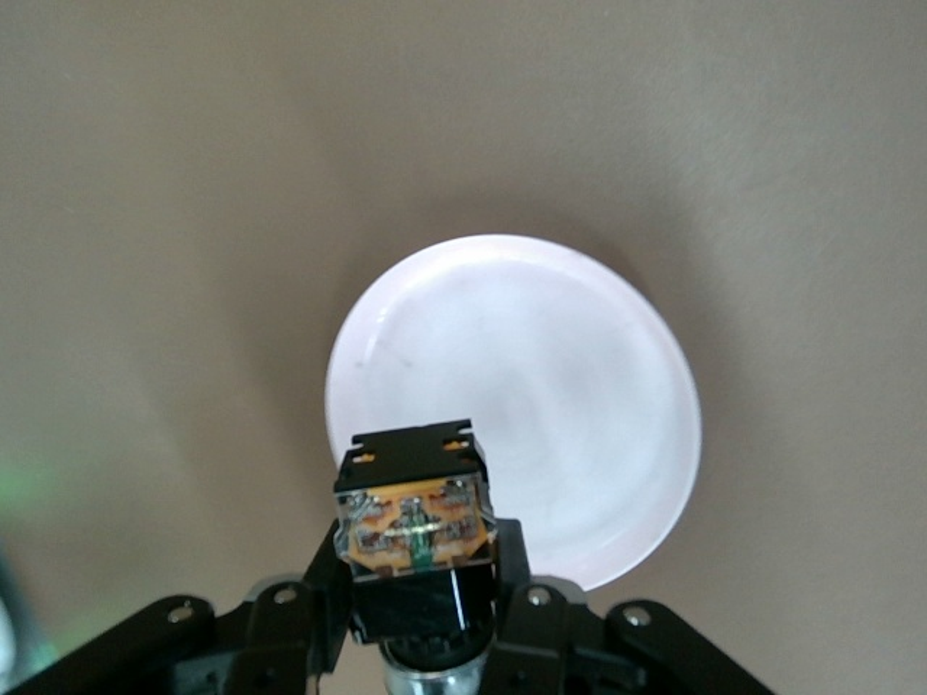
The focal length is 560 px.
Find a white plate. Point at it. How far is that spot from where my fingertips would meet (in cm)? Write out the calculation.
Where the fingertips would meet: pixel (430, 554), depth ≈ 16.4 cm
White plate: pixel (513, 333), depth ≈ 27.3 cm
Forward = object depth - fingertip depth = 27.3 - 16.4 = 10.9 cm
Right of the fingertips ≈ 3.3 cm
Down from the fingertips ≈ -6.8 cm
Total distance = √(forward² + right² + down²) = √(10.9² + 3.3² + (-6.8)²) = 13.3 cm
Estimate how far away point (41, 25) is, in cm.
32.5
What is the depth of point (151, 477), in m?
0.376
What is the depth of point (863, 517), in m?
0.246
